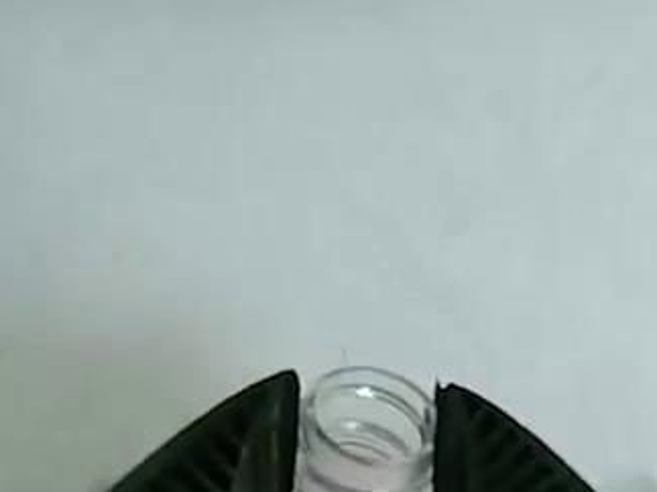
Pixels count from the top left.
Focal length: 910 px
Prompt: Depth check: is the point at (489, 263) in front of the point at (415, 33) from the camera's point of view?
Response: Yep

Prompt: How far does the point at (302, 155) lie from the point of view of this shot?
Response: Its depth is about 280 millimeters.

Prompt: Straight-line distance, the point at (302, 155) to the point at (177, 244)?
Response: ~46 millimeters

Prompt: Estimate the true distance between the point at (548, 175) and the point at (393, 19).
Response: Close to 75 millimeters.

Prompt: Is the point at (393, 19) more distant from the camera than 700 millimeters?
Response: Nope

